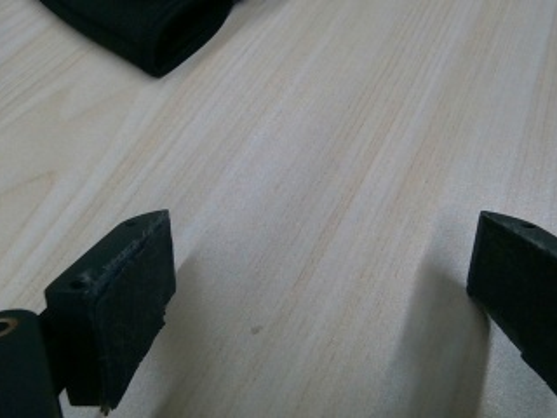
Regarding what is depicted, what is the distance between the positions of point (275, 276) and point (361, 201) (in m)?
0.036

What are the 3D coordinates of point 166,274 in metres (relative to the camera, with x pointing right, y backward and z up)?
(-0.025, -0.086, -0.015)

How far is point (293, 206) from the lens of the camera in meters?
0.117

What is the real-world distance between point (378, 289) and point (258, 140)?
0.062 meters

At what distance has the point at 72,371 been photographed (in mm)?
64

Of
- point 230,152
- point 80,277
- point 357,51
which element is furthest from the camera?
point 357,51

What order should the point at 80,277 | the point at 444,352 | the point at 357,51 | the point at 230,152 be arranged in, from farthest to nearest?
the point at 357,51 > the point at 230,152 > the point at 444,352 > the point at 80,277

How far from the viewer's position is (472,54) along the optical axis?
0.481 ft

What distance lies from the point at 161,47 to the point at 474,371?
0.143 metres

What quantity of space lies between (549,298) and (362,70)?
10.4 centimetres

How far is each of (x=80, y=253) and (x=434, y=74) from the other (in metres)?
0.137

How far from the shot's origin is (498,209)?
0.379ft

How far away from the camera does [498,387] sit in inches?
3.65

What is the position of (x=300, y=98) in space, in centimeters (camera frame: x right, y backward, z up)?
(0.8, -13.7, 4.0)

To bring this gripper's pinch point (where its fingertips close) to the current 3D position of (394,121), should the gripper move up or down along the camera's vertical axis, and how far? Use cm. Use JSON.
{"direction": "up", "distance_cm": 3.8}

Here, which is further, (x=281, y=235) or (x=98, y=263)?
(x=281, y=235)

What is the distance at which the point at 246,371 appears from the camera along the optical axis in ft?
0.313

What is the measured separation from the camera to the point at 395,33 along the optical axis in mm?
153

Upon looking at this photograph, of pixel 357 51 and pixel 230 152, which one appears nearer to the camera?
pixel 230 152

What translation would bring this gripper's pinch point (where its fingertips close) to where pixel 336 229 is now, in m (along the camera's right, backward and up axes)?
(0.005, 0.000, 0.002)

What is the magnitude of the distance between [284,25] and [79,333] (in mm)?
138

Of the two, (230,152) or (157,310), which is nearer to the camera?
(157,310)

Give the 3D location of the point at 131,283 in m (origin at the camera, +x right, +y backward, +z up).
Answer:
(-0.028, -0.072, -0.014)

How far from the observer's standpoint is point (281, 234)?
113 mm

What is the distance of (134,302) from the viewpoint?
0.241ft

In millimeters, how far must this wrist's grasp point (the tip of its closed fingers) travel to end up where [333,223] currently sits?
5

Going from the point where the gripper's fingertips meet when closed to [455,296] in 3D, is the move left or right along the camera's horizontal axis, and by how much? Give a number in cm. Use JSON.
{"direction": "right", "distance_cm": 3.6}
